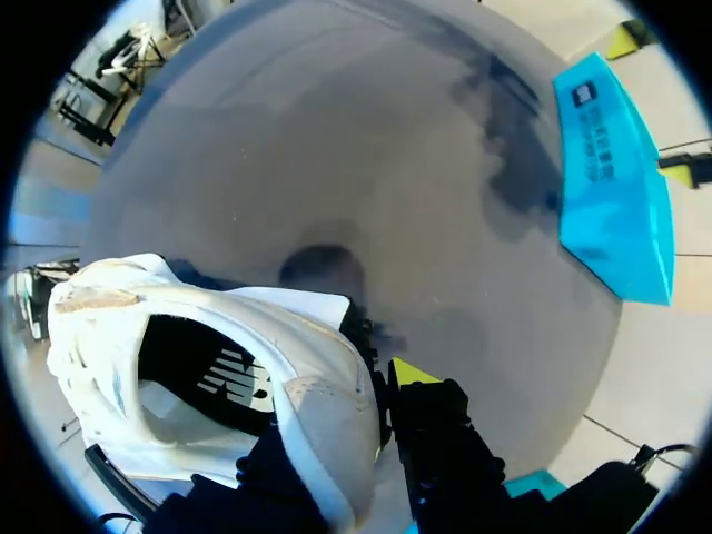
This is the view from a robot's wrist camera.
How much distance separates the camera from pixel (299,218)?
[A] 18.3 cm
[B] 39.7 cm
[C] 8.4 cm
[A] 18.3 cm
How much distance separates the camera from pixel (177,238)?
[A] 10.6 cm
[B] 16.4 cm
[B] 16.4 cm
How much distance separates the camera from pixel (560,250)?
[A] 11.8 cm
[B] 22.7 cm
[B] 22.7 cm
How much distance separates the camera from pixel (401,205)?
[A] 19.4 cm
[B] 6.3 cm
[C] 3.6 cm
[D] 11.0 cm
[A] 19.4 cm
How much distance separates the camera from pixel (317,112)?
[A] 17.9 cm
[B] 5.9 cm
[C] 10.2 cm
[A] 17.9 cm
